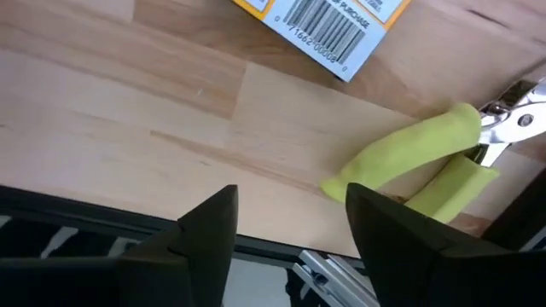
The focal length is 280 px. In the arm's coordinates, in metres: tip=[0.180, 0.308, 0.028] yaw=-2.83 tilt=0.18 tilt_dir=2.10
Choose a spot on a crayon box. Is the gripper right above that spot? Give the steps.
Crayon box: pixel (332, 24)
Where the gripper would land: (290, 152)
Gap right in the image: about 0.013 m
Gap up in the image: about 0.060 m
Image right, in the arm's axes = (cos(yaw), sin(yaw)) = (cos(-2.83), sin(-2.83)) = (-0.952, -0.307)
Image up, in the arm's axes = (-sin(yaw), cos(yaw)) = (0.307, -0.952)
Move = gap right * image right + gap up * image up = 0.013 * (-0.952, -0.307) + 0.060 * (0.307, -0.952) = (0.006, -0.061) m
New position = tip + move = (0.180, 0.308) + (0.006, -0.061) = (0.186, 0.247) m
Length of the move = sqrt(0.006^2 + (-0.061)^2) = 0.061 m
Lined up (within 0.02 m)? 0.061 >= 0.02, so no
